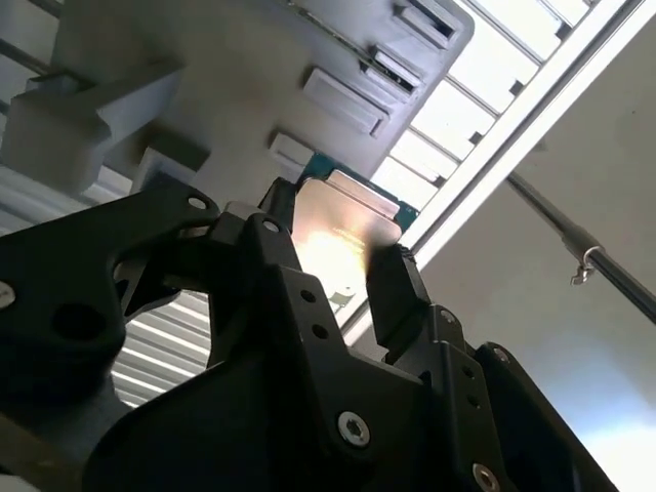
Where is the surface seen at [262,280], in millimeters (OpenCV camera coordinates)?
(-14, 8, 89)

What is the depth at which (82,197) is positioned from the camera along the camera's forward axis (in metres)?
0.309

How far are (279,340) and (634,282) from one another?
43.7 centimetres

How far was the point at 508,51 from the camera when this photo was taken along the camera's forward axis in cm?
26.1

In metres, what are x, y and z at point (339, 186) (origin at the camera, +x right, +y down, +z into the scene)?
(0.004, -0.020, 0.138)

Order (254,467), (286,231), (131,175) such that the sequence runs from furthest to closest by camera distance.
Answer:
1. (131,175)
2. (286,231)
3. (254,467)

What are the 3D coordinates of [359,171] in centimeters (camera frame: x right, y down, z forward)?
(2.3, -5.3, 29.3)

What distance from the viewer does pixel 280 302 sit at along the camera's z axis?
0.081 meters

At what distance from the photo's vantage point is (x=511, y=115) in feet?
0.925

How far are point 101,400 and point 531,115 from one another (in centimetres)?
30.6

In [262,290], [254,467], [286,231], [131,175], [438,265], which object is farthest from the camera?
[438,265]

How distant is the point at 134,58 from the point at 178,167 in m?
0.075

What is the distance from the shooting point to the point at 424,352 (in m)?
0.102

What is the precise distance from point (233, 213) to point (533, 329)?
65.48 inches

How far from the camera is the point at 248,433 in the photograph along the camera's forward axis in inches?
2.50

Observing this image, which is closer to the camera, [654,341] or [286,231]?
[286,231]

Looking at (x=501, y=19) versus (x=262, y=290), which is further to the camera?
(x=501, y=19)

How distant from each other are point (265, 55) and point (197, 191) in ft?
0.579

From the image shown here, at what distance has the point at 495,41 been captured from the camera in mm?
257

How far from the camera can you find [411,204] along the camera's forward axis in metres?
0.317

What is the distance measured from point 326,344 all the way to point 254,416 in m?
0.018

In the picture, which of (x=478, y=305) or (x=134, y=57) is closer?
(x=134, y=57)

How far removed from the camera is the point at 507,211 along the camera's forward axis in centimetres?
125.7
